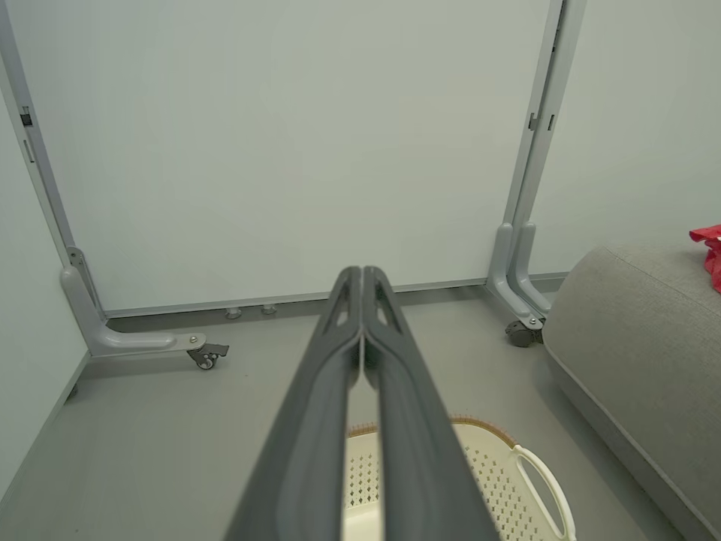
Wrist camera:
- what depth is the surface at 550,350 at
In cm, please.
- 68.5 cm
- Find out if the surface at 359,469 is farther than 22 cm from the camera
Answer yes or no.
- yes
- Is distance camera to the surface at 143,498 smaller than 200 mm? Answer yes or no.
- no
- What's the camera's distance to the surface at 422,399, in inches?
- 2.6 in
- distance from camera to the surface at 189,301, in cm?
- 81.7 cm
